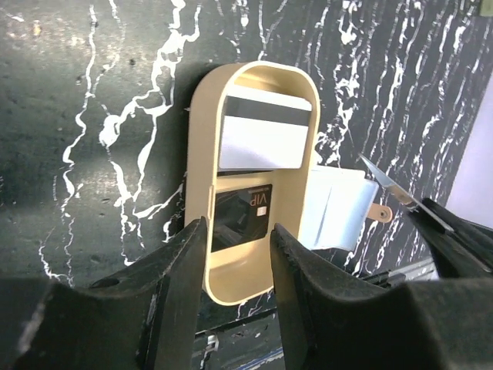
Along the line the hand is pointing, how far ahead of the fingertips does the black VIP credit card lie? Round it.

It's 3 inches.

